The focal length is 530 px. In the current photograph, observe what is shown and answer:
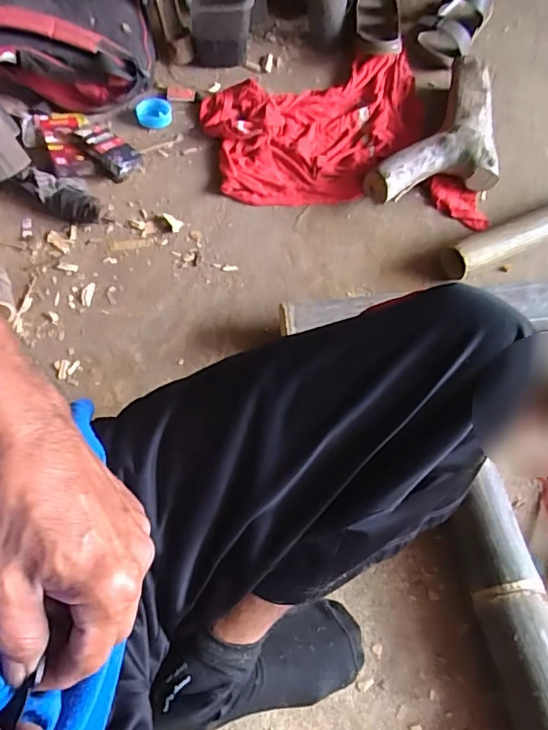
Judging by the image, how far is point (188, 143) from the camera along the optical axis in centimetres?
85.4

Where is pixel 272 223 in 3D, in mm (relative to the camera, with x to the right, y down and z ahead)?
(-3, -216, 809)

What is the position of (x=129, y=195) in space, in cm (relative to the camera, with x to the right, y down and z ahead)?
(-22.1, -25.9, 81.3)

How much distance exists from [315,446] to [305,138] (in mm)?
664

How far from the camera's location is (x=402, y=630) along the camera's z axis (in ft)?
1.863

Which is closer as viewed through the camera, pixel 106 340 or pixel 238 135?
pixel 106 340

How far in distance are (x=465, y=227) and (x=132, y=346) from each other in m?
0.517

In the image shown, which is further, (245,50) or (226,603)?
(245,50)

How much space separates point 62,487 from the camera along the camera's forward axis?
26.7cm

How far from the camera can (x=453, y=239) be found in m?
0.770

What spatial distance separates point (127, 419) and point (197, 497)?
3.37 inches

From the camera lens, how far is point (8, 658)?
0.269 meters

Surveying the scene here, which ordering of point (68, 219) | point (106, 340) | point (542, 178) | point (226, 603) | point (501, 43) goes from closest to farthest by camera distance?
point (226, 603), point (106, 340), point (68, 219), point (542, 178), point (501, 43)

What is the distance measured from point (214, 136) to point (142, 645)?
74.7cm

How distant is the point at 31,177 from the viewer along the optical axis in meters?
0.771

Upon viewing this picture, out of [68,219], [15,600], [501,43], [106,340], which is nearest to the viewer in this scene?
[15,600]

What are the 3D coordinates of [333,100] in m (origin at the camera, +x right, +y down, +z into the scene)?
(0.098, -0.432, 0.867)

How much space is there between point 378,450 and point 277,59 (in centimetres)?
83.4

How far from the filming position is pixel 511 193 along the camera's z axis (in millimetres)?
844

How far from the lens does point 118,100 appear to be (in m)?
0.850

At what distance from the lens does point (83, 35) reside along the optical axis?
0.796 m

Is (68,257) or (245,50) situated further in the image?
(245,50)

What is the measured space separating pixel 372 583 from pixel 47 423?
439 millimetres
